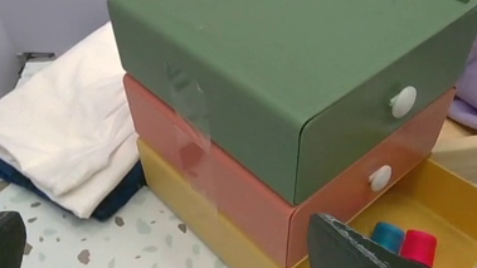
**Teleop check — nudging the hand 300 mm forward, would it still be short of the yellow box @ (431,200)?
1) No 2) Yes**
1

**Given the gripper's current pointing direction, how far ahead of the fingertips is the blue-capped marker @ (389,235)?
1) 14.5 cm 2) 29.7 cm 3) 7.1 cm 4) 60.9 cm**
1

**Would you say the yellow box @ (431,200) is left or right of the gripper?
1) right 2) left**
1

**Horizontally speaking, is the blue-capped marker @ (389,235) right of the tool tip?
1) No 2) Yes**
2

